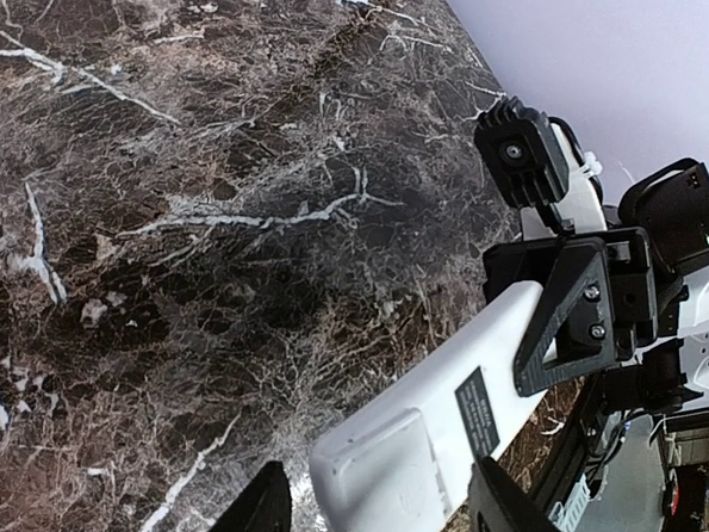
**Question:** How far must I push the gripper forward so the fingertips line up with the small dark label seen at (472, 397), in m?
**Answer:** approximately 0.039 metres

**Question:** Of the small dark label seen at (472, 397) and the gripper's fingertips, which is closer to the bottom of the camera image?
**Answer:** the gripper's fingertips

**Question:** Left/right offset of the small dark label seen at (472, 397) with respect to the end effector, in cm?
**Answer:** 3.2 centimetres to the right

